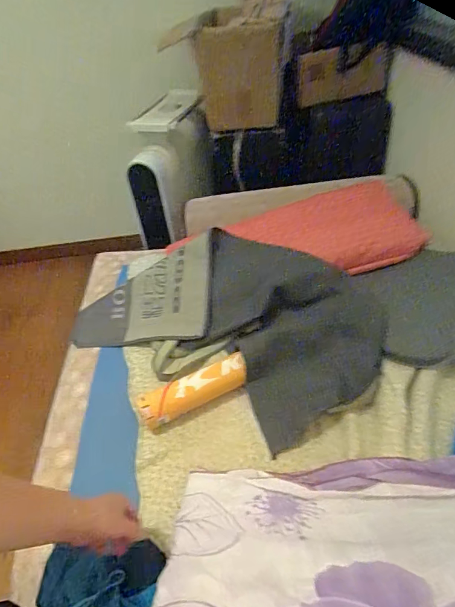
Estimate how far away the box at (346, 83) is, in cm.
128.2
